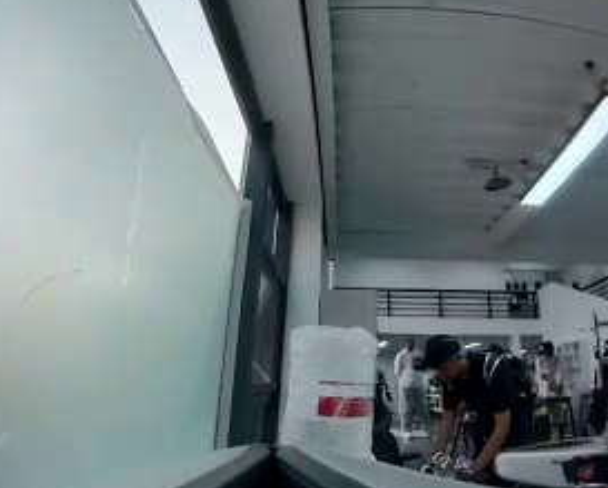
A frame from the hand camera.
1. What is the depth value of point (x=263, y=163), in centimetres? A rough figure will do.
198 centimetres
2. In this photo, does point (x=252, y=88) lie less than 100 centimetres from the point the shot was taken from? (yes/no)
no
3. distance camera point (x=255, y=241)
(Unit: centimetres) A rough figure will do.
178 centimetres
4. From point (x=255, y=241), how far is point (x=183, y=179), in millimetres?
731 millimetres
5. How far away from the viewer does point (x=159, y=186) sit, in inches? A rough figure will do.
36 inches
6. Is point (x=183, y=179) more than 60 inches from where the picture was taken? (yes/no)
no
